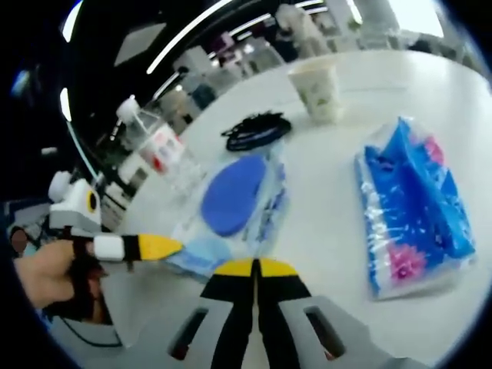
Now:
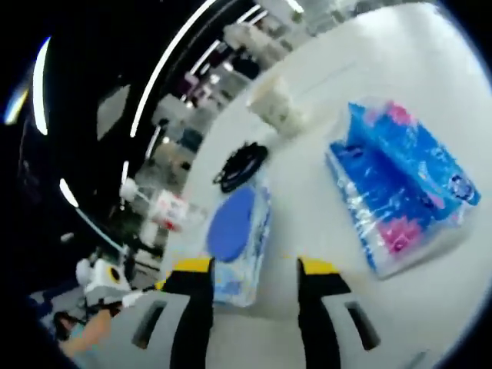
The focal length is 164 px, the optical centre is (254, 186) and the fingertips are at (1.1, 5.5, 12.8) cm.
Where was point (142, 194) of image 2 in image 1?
[141, 121]
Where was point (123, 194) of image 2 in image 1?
[122, 113]
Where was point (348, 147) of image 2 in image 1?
[381, 157]
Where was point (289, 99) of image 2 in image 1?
[335, 88]
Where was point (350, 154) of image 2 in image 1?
[380, 166]
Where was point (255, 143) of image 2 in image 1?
[280, 114]
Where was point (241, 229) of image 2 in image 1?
[243, 203]
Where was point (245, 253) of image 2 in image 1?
[245, 232]
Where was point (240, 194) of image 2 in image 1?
[248, 162]
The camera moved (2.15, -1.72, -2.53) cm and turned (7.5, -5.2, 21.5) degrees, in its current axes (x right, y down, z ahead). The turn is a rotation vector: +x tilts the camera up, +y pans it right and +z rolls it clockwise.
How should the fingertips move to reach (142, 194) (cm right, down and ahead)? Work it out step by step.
Match in image 1: (141, 121)
Lens distortion: too large to triangulate
Estimated depth ≈ 20.6 cm
Right of the camera ≈ -17.0 cm
Down from the camera ≈ 1.3 cm
Offset = (right, down, depth) − fingertips = (-17.0, 1.3, 20.6) − (1.1, 5.5, 12.8) = (-18.1, -4.2, 7.8) cm
Between the fingers? no
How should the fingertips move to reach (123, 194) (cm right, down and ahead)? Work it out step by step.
Match in image 1: (122, 113)
Lens distortion: too large to triangulate
Estimated depth ≈ 18.8 cm
Right of the camera ≈ -19.8 cm
Down from the camera ≈ 1.1 cm
Offset = (right, down, depth) − fingertips = (-19.8, 1.1, 18.8) − (1.1, 5.5, 12.8) = (-20.9, -4.4, 6.0) cm
Between the fingers? no
